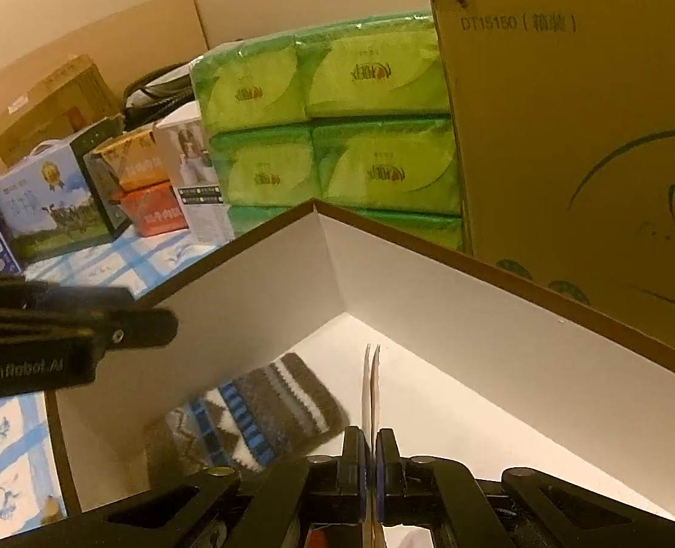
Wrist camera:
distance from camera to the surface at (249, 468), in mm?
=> 275 mm
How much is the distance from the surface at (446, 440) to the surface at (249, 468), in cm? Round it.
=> 13 cm
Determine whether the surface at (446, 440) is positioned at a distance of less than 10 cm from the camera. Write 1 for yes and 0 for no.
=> 0
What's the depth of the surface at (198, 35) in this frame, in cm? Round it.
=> 160 cm
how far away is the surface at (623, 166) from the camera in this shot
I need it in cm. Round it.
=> 21 cm
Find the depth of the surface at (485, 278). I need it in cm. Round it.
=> 24 cm
